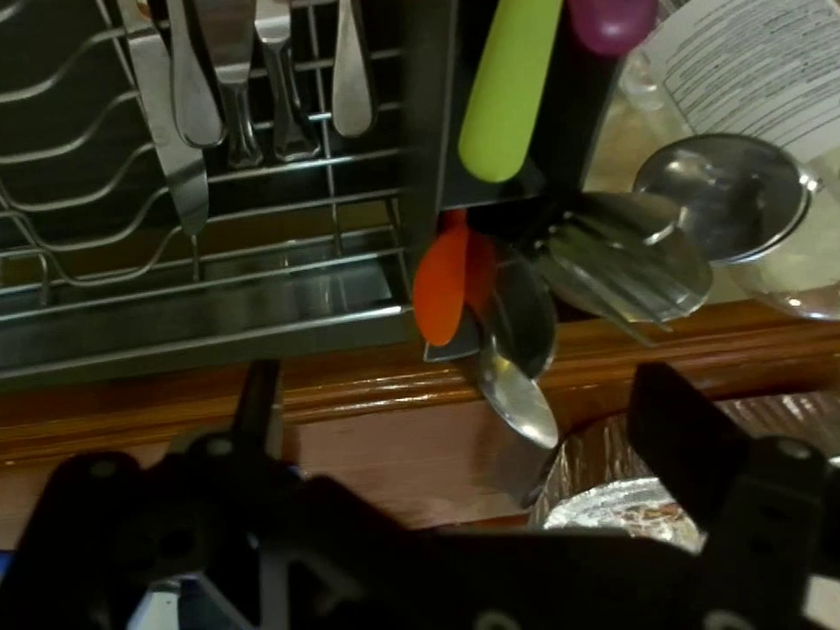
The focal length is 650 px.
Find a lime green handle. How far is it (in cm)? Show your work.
Pixel: (497, 130)
Endpoints: (476, 76), (541, 92)
Size in the image = √((541 - 476)² + (92 - 76)²) = 67 px
Actual size ≈ 2.0 cm
Distance = focal length × actual size / size in the image = 650 × 2.0 / 67 = 19.4 cm
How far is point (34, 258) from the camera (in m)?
0.382
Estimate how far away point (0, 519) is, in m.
0.422
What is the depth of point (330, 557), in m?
0.082
